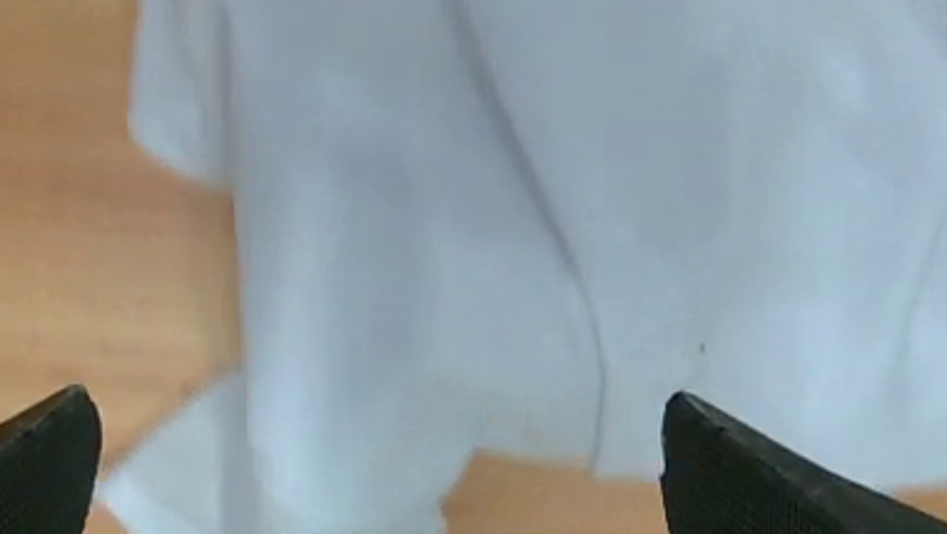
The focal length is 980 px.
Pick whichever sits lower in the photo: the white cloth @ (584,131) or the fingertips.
the fingertips
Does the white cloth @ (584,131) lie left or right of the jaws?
right
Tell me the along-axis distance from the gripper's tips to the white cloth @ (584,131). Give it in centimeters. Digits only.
12.5
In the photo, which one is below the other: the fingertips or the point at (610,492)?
the point at (610,492)
